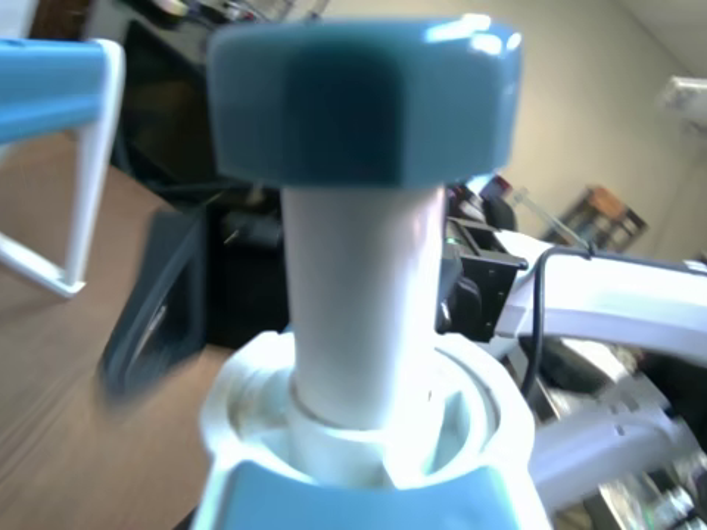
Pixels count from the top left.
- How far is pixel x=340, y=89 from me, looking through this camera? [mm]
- 60 mm.
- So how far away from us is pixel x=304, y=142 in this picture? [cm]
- 6 cm.
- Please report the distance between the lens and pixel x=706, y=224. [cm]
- 379 cm.
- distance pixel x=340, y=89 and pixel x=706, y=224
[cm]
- 464 cm.
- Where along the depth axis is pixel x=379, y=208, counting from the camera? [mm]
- 70 mm.
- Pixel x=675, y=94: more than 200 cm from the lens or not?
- Yep.
